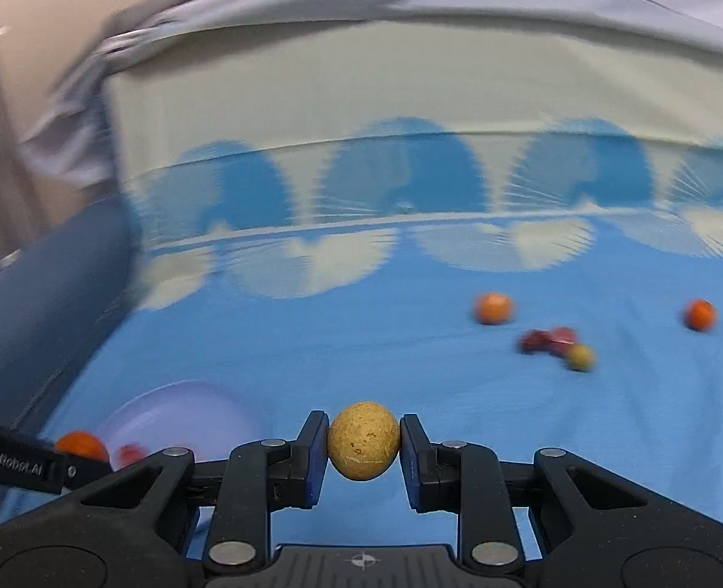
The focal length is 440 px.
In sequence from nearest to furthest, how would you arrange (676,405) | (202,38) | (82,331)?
(676,405) < (82,331) < (202,38)

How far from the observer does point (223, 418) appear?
1.358 ft

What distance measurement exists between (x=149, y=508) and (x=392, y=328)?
1.483 ft

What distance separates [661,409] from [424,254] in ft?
1.285

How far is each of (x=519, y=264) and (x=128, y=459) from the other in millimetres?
517

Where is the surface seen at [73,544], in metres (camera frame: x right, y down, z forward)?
(-0.044, 0.037, 0.049)

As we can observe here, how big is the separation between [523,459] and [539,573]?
0.305 meters

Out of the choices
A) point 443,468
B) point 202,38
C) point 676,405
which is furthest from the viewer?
point 202,38

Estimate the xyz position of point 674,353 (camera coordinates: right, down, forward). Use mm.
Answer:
(320, 57, 371)

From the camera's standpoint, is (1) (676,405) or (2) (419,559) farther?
(1) (676,405)

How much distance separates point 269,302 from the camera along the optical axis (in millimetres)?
613

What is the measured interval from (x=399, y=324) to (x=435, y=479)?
42.1 centimetres

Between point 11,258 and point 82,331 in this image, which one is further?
point 11,258

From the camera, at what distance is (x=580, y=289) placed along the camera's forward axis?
1.630 ft

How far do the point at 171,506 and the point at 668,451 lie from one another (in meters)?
0.365

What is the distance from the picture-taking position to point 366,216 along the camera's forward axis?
27.74 inches

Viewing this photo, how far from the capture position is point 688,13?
0.485 metres

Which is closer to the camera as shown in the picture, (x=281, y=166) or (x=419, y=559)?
(x=419, y=559)

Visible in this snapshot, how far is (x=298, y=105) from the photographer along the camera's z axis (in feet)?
2.143

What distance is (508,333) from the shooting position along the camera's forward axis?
1.507ft

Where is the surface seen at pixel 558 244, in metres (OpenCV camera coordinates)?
(0.281, -0.074, 0.591)

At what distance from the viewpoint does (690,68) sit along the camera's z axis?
53.1 cm

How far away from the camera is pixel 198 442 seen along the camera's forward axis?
39.4 centimetres
